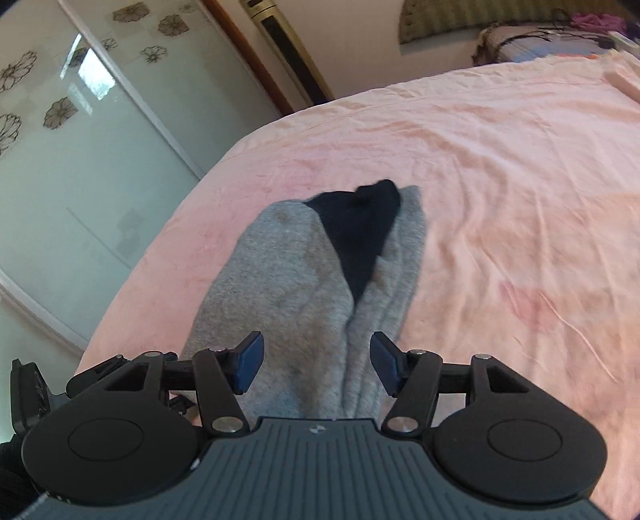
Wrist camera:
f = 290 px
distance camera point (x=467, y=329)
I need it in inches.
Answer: 7.6 inches
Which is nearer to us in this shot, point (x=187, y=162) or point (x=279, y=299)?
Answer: point (x=279, y=299)
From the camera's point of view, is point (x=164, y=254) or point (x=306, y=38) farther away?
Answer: point (x=306, y=38)
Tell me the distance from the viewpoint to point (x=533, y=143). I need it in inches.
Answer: 10.4 inches
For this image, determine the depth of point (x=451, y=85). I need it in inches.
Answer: 18.2 inches
